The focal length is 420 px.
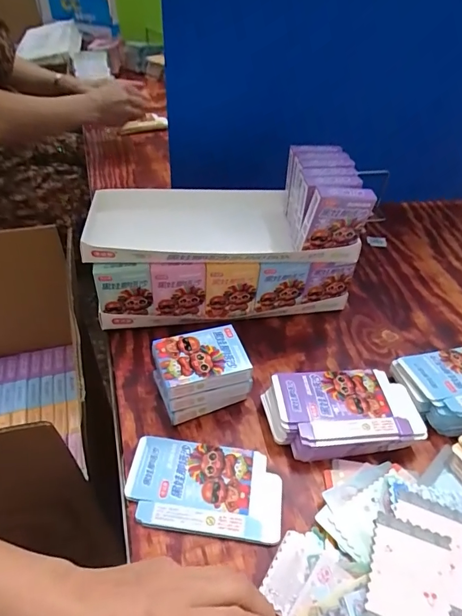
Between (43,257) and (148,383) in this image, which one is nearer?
(148,383)

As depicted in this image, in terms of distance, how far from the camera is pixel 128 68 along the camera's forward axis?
4.208 feet

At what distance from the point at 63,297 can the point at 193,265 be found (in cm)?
35.1

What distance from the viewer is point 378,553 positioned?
13.92 inches

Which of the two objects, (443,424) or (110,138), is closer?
(443,424)

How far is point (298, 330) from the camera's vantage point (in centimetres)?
57.1

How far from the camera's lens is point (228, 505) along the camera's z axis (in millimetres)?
394

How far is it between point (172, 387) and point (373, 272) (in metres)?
0.397

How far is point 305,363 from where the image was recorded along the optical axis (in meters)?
0.532

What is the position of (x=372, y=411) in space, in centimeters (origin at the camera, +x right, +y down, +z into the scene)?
(14.9, 10.9, 44.1)

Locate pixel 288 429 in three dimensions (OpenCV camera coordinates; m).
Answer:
(0.059, 0.124, 0.425)

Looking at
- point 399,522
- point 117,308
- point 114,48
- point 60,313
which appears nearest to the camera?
point 399,522

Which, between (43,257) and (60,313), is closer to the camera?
(43,257)

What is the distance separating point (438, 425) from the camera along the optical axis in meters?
0.455

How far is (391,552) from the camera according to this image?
0.354 metres

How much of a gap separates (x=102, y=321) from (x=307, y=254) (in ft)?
0.889

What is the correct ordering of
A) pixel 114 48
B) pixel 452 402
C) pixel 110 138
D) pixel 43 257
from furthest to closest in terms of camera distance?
pixel 114 48
pixel 110 138
pixel 43 257
pixel 452 402

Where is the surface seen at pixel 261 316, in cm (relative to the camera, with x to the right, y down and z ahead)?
(4.1, 1.1, 56.5)

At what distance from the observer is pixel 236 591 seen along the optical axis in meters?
0.282

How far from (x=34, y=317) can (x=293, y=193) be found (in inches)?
20.14

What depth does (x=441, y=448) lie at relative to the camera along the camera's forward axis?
44.8 centimetres

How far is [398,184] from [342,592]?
2.222ft

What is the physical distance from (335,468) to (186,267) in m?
0.278
